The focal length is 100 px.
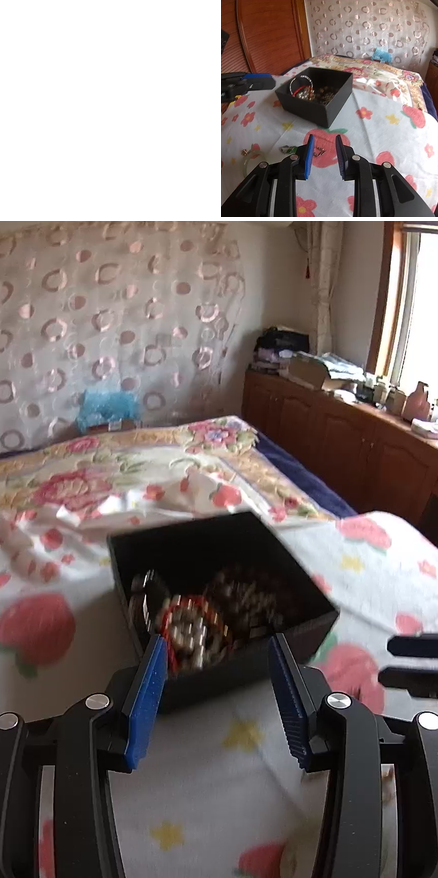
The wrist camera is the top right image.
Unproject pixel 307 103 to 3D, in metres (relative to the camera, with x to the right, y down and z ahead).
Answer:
(-0.035, -0.008, 0.161)

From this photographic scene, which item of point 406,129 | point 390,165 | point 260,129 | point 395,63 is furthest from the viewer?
point 395,63

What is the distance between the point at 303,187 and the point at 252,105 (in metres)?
0.28

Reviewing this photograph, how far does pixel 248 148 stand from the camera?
0.504 ft

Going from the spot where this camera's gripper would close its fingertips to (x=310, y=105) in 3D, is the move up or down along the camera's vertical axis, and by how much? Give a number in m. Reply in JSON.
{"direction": "up", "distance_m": 0.046}

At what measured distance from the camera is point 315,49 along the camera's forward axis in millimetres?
2033

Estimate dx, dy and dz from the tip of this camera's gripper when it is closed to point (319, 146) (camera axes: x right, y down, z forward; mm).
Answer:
(-11, 21, 33)

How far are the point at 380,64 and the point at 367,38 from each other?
0.83 meters

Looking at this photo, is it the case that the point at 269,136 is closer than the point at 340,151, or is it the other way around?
the point at 340,151

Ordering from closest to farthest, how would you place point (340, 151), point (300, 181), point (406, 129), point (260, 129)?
point (340, 151) → point (300, 181) → point (406, 129) → point (260, 129)

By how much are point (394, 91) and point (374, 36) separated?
1.49m

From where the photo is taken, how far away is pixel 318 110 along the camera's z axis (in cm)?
15.9

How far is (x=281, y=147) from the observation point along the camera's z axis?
6.29 inches

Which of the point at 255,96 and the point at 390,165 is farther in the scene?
the point at 255,96

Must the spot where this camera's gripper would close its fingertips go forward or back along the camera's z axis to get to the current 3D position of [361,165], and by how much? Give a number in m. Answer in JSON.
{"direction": "back", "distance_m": 0.061}

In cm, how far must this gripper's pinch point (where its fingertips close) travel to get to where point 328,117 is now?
4.6

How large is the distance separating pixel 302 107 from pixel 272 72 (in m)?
0.96

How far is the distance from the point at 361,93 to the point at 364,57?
1.85 metres

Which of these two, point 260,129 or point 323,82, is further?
point 323,82

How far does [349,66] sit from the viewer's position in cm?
107.7

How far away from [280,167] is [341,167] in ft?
0.16

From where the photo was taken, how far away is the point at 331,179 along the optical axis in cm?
12.0

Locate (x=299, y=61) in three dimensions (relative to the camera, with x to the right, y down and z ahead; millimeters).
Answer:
(-386, -618, 1195)

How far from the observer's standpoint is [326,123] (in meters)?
0.17

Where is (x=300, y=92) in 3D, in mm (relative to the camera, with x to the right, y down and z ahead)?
(-69, -39, 233)

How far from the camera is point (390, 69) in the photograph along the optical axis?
38.31 inches

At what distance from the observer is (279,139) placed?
0.567 ft
